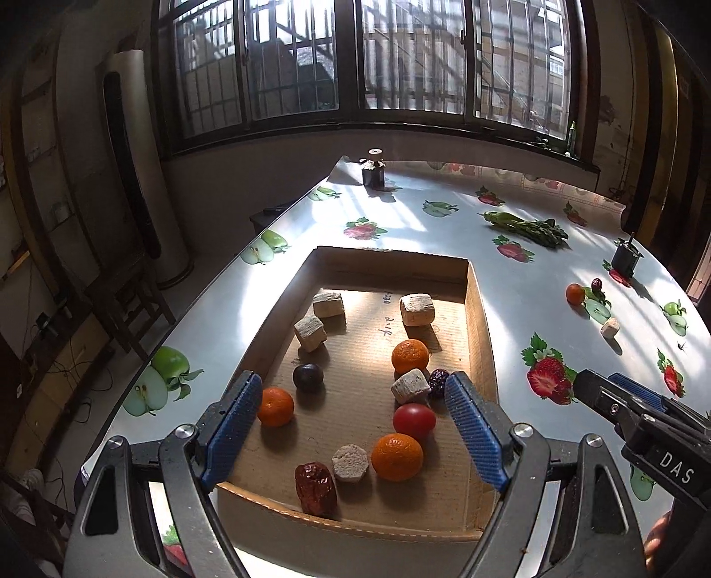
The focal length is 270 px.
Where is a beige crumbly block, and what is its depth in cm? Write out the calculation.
Pixel: (416, 307)
Endpoints: (400, 311), (434, 308)
Span in the image = sqrt((434 - 400)^2 + (311 - 308)^2) = 34 px
Real span ≈ 3.5 cm
Distance from the camera = focal length * real span / span in the image = 270 * 3.5 / 34 = 27.8 cm
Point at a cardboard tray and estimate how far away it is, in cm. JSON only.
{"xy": [445, 502], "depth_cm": 15.1}
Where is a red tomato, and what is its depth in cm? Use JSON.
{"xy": [416, 420], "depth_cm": 18.1}
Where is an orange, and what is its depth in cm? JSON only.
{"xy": [396, 458], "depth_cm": 15.7}
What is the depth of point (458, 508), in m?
0.145
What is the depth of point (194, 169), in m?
1.432
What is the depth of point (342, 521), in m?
0.146
